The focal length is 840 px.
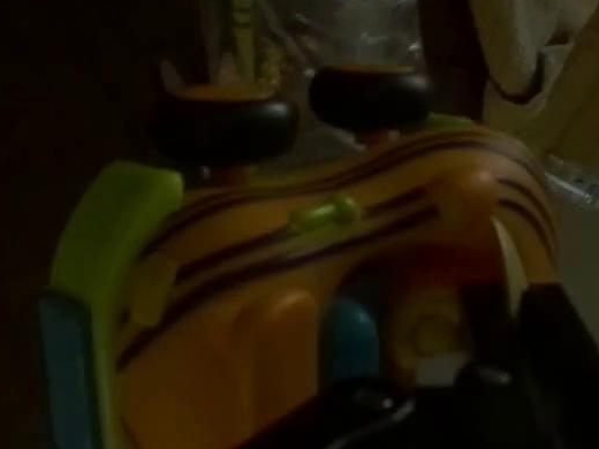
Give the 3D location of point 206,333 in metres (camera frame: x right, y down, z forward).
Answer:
(-0.016, 0.018, 0.145)

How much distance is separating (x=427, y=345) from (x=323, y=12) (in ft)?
0.673

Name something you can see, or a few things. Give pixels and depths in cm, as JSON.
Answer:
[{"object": "blue seat", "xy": [350, 340], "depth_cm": 15.0}, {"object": "orange toy car", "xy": [267, 291], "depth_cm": 14.6}]

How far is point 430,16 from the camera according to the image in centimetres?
48.9

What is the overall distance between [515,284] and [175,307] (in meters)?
0.061

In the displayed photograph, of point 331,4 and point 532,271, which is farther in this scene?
point 331,4

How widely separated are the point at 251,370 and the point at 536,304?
0.173ft

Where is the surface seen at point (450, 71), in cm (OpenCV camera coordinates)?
(10.2, -10.3, 56.3)

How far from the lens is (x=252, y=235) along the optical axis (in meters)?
0.149

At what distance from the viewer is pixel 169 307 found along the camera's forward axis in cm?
14.7

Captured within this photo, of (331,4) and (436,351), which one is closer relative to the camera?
(436,351)

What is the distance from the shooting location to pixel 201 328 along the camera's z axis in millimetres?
145

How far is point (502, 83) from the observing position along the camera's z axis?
23.12 inches

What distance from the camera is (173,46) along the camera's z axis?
1.052 ft

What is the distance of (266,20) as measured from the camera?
32.9 centimetres

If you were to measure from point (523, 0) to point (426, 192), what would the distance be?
450 mm

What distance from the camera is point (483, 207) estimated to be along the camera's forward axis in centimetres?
15.3
